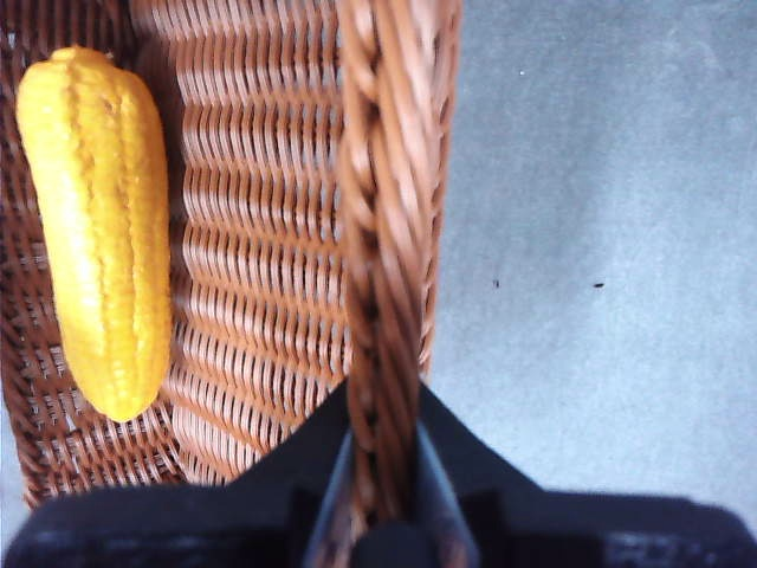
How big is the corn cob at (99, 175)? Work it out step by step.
Physical size ≈ 13.8 cm
Opposite edges: (74, 47), (146, 409)
Apparent size = √((146 - 74)² + (409 - 47)²) = 369 px
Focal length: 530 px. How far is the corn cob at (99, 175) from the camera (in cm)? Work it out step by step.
Depth = focal length · physical size / apparent size = 530 · 13.8 / 369 = 19.8 cm
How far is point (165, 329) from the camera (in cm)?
21.7
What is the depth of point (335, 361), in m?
0.176
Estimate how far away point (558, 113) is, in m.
0.282
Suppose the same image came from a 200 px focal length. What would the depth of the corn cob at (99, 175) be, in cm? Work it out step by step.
Depth = focal length · physical size / apparent size = 200 · 13.8 / 369 = 7.5 cm
